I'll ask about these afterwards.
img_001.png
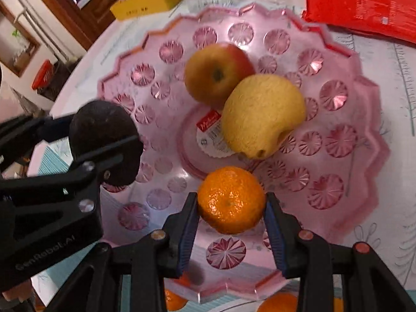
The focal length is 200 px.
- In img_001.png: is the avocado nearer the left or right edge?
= left
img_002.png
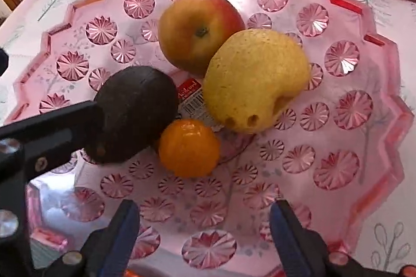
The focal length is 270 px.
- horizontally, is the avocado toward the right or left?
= left
